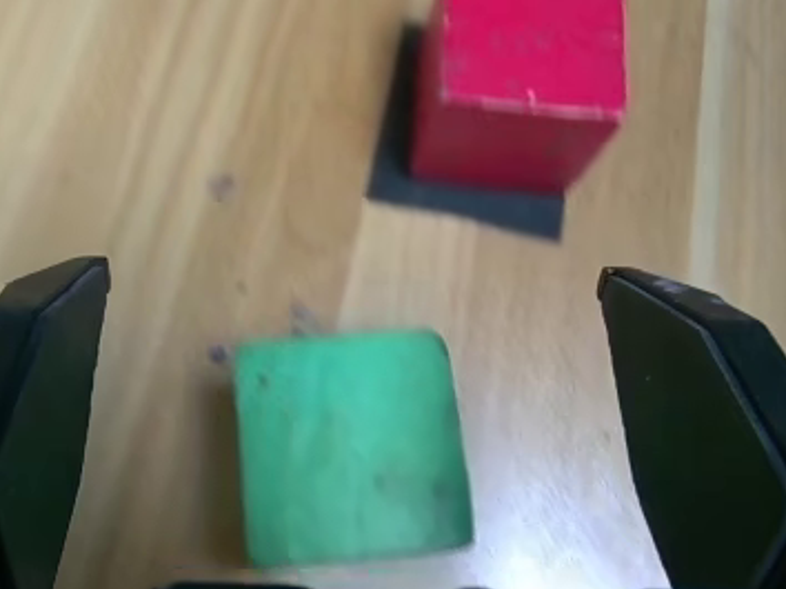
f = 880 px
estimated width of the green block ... 3.9 centimeters
